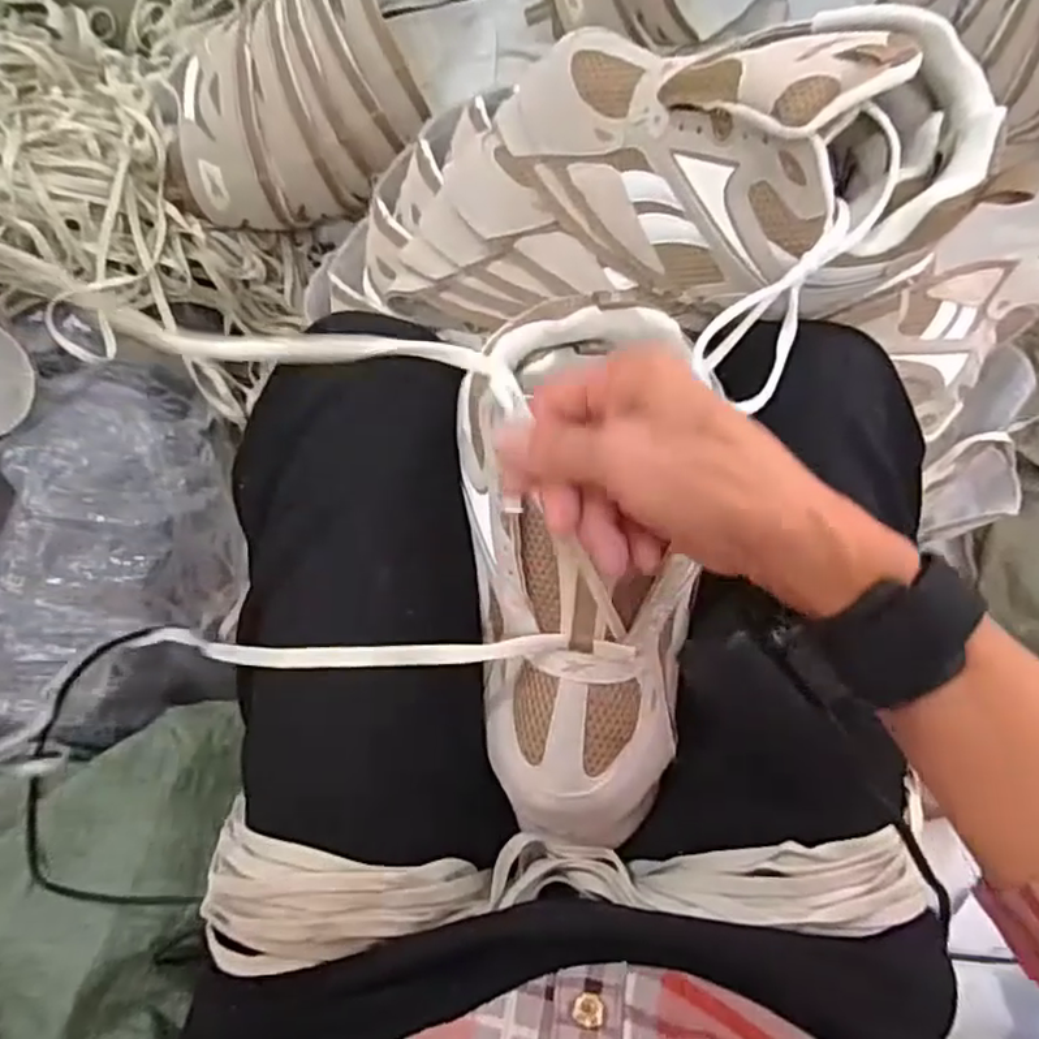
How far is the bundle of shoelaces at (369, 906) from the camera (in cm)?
37.3
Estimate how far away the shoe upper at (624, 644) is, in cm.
37.2
